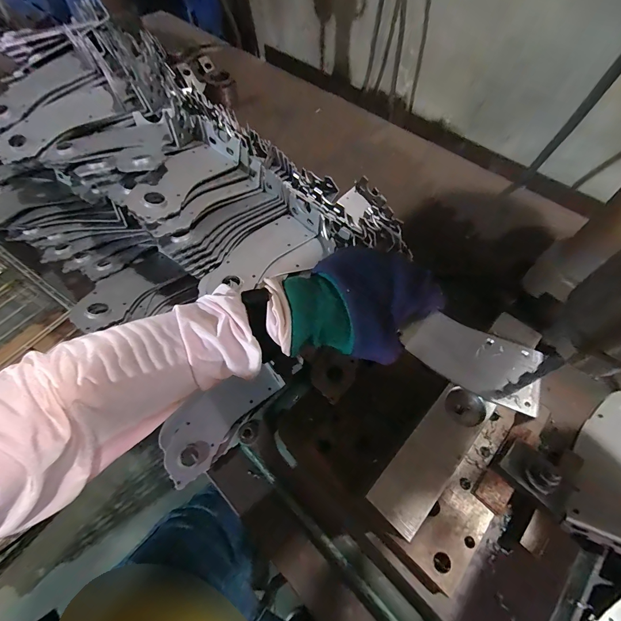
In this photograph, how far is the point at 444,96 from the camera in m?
1.046

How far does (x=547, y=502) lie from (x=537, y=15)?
107.5 centimetres

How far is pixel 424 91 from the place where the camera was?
108.9 centimetres

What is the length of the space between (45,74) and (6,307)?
2.994 feet

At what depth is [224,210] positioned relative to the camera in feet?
1.374

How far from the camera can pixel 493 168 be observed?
1.060 m

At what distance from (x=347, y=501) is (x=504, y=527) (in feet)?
0.515

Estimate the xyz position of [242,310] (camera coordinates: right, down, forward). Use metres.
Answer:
(-0.054, 0.000, 0.259)

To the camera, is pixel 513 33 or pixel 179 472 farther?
pixel 513 33

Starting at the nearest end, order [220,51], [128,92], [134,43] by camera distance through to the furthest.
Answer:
1. [128,92]
2. [134,43]
3. [220,51]

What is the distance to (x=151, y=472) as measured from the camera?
107.1cm

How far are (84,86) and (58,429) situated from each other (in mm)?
519

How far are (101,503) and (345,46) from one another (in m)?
1.780

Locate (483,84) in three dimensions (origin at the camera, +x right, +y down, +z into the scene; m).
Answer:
(0.508, -0.661, 0.931)

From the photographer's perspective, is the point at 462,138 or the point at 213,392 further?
the point at 462,138

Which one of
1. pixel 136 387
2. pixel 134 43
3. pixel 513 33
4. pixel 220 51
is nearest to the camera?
pixel 136 387

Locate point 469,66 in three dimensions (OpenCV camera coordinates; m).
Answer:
(0.468, -0.719, 0.936)

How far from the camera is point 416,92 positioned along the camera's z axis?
111.6 cm

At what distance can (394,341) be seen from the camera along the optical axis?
11.59 inches

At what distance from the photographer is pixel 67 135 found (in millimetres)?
450

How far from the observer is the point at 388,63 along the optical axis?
1132mm

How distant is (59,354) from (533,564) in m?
0.450
